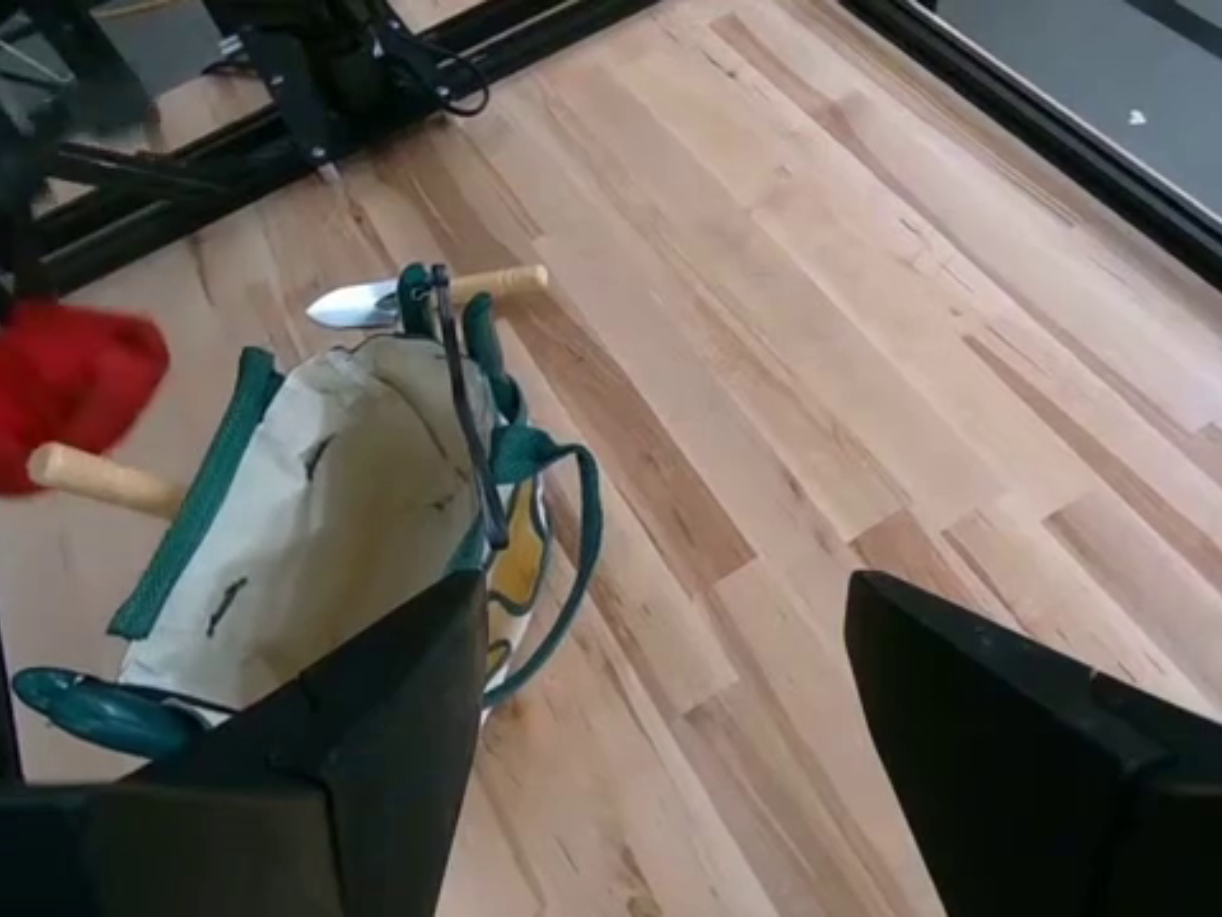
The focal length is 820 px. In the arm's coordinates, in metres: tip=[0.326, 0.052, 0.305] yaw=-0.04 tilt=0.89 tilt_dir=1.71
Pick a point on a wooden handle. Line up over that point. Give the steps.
Wooden handle: at (64, 469)
Spot straight below the gripper: (775, 827)
Offset right in the image ≈ -0.249 m
Offset up in the image ≈ 0.110 m
Image right, in the arm's axes = (cos(yaw), sin(yaw)) = (cos(-0.04), sin(-0.04)) = (0.999, -0.040)
Image up, in the arm's axes = (-sin(yaw), cos(yaw)) = (0.040, 0.999)
Move = offset right × image right + offset up × image up = -0.249 × (0.999, -0.040) + 0.110 × (0.040, 0.999) = (-0.244, 0.120) m
Goal = tip + move = (0.326, 0.052) + (-0.244, 0.120) = (0.082, 0.172) m
Length of the move = √((-0.244)² + 0.120²) = 0.272 m
Lined up before the move (within 0.02 m)? 0.272 ≥ 0.02, so no
